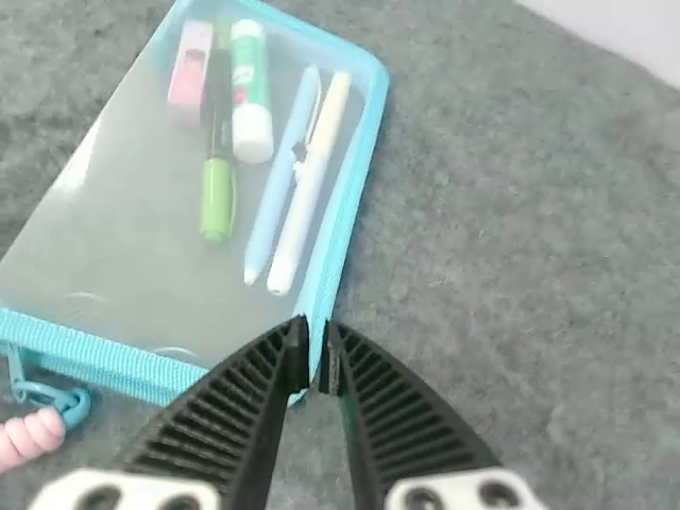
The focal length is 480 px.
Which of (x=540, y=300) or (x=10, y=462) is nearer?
(x=10, y=462)

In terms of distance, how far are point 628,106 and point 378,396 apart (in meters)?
0.349

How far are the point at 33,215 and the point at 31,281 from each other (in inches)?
1.38

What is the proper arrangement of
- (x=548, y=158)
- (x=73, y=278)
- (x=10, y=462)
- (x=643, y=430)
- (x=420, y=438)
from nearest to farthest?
(x=420, y=438) < (x=10, y=462) < (x=73, y=278) < (x=643, y=430) < (x=548, y=158)

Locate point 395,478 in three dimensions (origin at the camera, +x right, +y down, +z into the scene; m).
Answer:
(0.008, 0.037, 0.080)

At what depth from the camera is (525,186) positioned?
0.290 meters

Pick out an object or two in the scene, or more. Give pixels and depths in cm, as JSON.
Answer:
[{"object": "pink beaded charm", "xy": [28, 437], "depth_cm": 16.8}, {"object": "pale blue pen", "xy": [282, 175], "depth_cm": 25.0}, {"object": "pink eraser", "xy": [191, 64], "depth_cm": 26.9}, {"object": "green cap", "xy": [217, 200], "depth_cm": 23.5}, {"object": "cream pen", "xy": [312, 175], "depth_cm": 25.4}]

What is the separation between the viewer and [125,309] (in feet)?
0.627

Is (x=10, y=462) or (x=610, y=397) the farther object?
(x=610, y=397)

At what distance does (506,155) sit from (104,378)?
249 mm

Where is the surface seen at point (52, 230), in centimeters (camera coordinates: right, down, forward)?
(-13.0, -1.1, 21.0)

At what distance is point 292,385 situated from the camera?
4.70 inches

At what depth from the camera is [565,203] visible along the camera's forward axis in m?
0.291

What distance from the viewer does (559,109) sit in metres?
0.334

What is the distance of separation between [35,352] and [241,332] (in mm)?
75

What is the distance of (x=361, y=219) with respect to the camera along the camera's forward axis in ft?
0.824

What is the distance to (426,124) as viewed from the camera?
297 millimetres

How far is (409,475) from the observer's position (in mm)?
81
